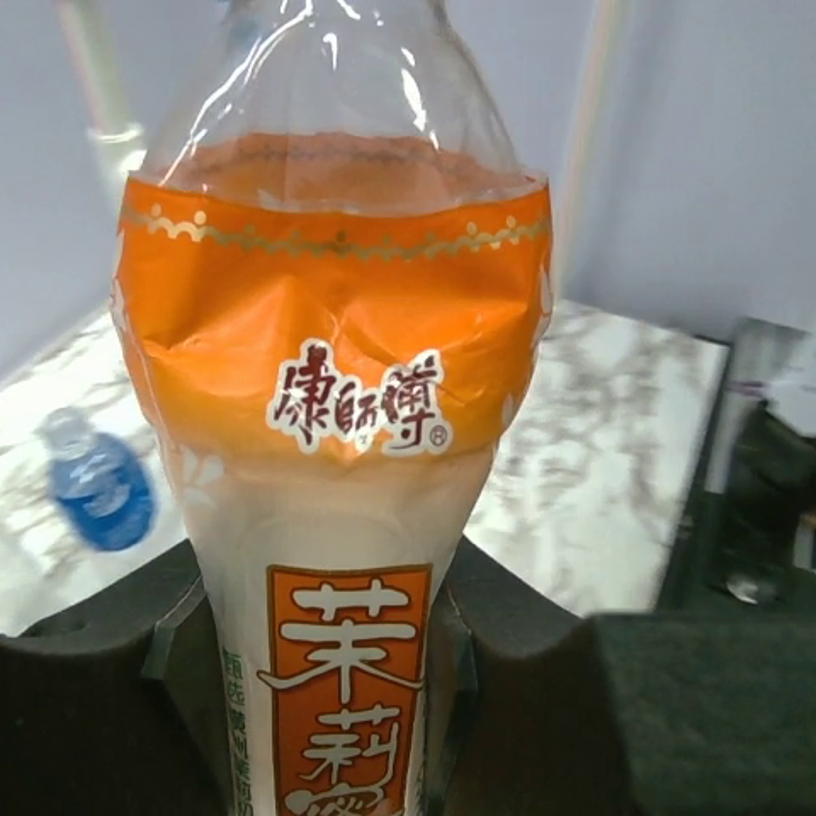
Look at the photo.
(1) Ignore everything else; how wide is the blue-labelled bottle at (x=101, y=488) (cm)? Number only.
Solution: 5.9
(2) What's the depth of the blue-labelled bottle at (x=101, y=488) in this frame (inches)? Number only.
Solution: 17.7
